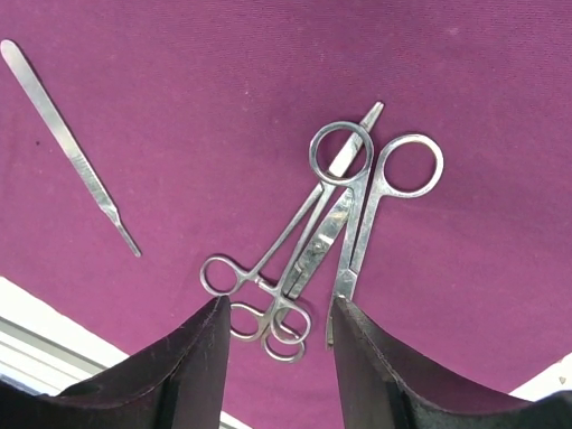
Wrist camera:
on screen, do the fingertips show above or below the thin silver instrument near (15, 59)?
In the shot, the fingertips are below the thin silver instrument near (15, 59).
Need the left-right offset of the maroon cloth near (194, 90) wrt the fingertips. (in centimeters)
I'd say 3.9 centimeters to the left.
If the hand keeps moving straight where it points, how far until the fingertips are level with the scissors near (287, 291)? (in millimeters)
56 millimeters along the approach axis.
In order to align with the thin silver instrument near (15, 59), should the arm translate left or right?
I'd say left.
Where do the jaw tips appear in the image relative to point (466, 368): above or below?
The jaw tips appear above point (466, 368) in the image.
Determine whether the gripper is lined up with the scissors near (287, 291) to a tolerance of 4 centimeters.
no
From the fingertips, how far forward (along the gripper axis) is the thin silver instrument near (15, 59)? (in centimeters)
Estimated 12.8 centimeters.
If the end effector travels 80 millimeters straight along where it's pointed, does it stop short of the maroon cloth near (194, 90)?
yes
